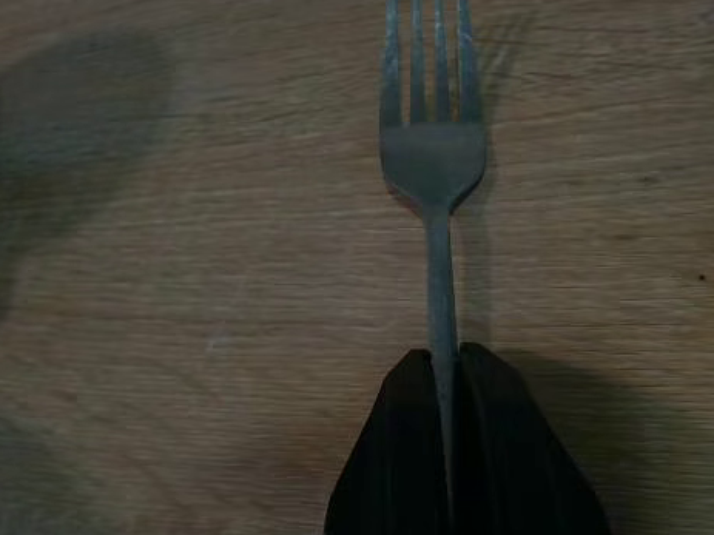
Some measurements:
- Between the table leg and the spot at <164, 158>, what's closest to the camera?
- not in the image
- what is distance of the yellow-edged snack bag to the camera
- no yellow-edged snack bag in this image
